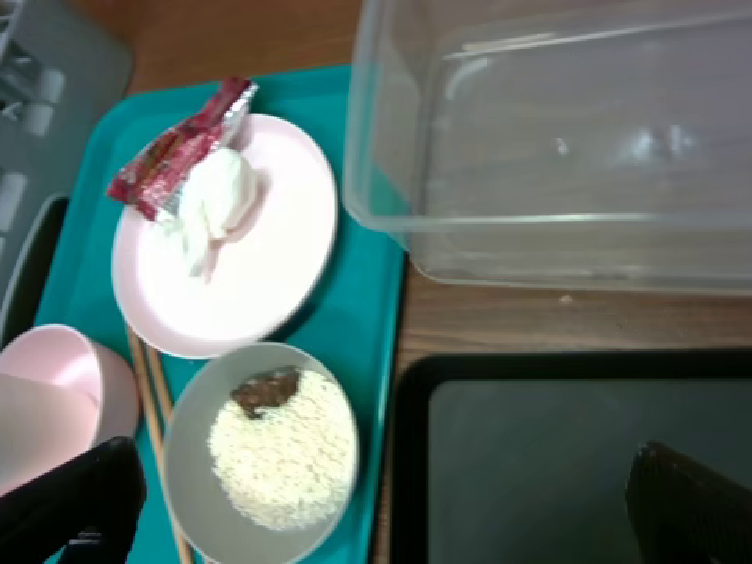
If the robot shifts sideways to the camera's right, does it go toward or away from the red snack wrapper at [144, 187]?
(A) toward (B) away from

B

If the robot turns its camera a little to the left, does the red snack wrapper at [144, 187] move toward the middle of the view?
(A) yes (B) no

A

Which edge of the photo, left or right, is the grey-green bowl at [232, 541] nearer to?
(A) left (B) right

A

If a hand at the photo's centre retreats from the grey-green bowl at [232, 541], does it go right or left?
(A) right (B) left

A

